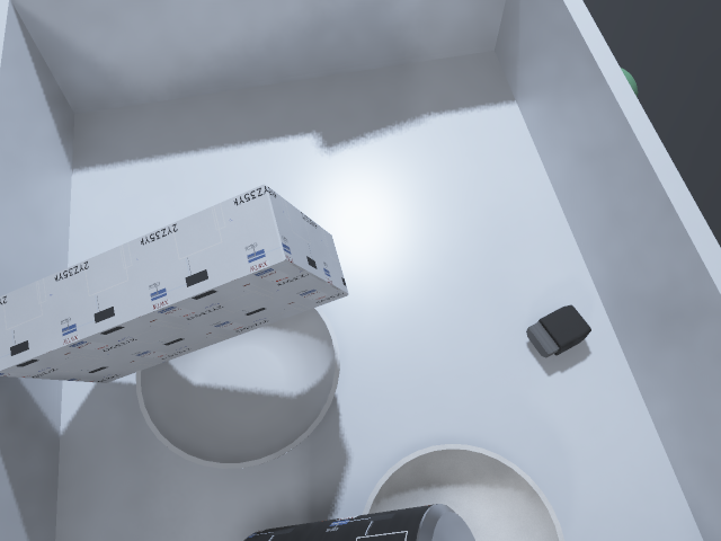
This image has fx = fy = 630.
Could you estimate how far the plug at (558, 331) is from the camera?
~422 mm

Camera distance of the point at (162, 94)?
~542 mm

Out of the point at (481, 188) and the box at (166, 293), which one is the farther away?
the point at (481, 188)

